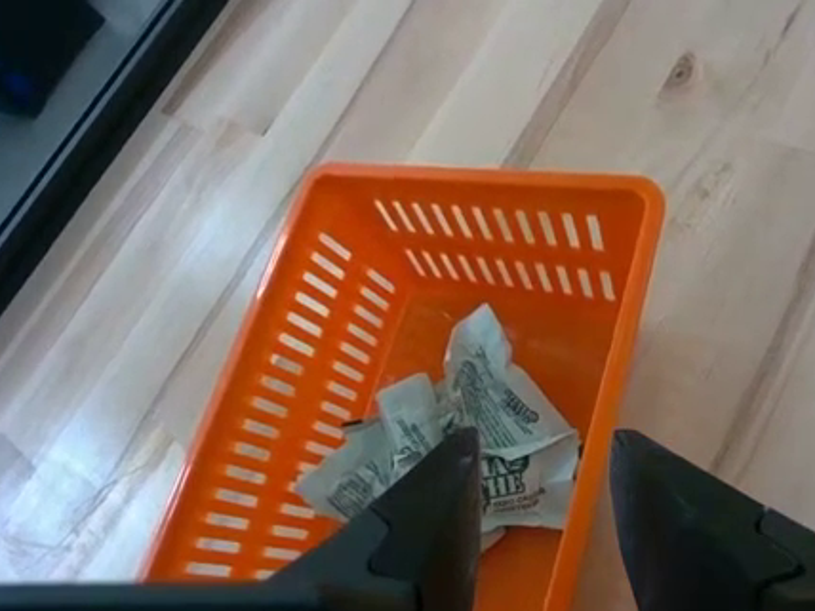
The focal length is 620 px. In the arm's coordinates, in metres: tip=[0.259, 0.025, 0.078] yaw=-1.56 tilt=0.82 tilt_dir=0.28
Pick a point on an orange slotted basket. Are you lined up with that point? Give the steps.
Orange slotted basket: at (288, 381)
Going straight down, the gripper lands at: (572, 487)
Offset right in the image ≈ -0.091 m
Offset up in the image ≈ 0.043 m
Image right, in the arm's axes = (cos(yaw), sin(yaw)) = (cos(-1.56), sin(-1.56)) = (0.011, -1.000)
Image up, in the arm's axes = (-sin(yaw), cos(yaw)) = (1.000, 0.011)
Move = offset right · image right + offset up · image up = -0.091 · (0.011, -1.000) + 0.043 · (1.000, 0.011) = (0.042, 0.091) m
New position = tip + move = (0.259, 0.025) + (0.042, 0.091) = (0.301, 0.116) m
Length of the move = √(0.042² + 0.091²) = 0.100 m
Lined up (within 0.02 m)? 0.100 ≥ 0.02, so no
